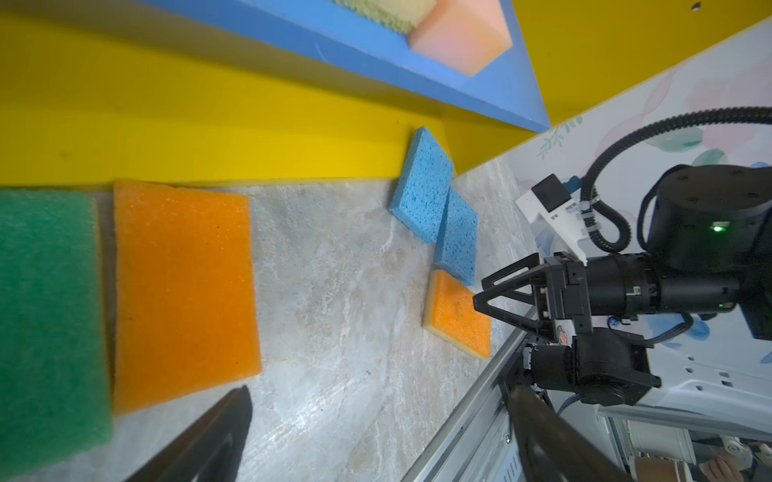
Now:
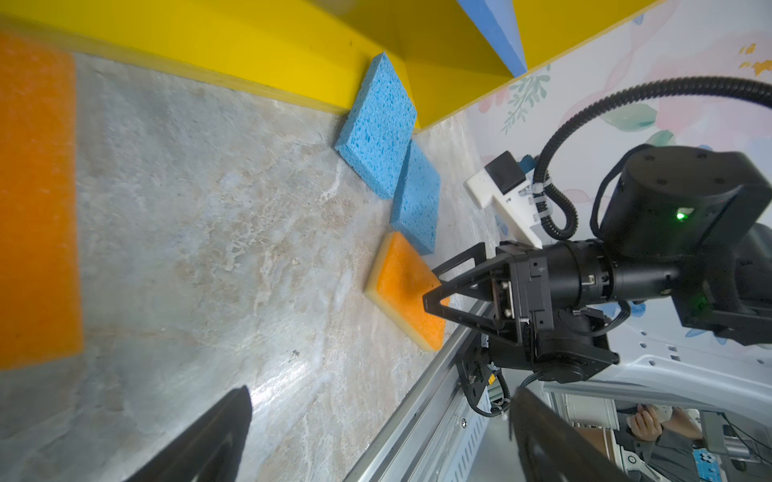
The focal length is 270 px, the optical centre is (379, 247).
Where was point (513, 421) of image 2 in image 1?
on the gripper
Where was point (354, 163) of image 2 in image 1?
[404, 219]
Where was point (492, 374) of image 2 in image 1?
[536, 395]
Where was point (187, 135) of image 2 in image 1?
[297, 224]
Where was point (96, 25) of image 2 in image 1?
[254, 170]
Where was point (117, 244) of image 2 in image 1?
[266, 303]
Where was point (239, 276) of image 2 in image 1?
[330, 317]
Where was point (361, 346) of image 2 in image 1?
[415, 367]
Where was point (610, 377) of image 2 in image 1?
[657, 402]
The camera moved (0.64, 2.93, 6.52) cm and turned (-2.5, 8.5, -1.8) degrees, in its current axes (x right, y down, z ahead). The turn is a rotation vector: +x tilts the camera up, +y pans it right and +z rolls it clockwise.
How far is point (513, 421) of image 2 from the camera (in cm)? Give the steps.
In image 1: it moves with the camera, so can't triangulate
Depth ≈ 9.2 cm
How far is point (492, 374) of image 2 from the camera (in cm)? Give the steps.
In image 1: (536, 395)
Lens distortion: small, but non-square pixels can throw off triangulation
Depth ≈ 42.0 cm
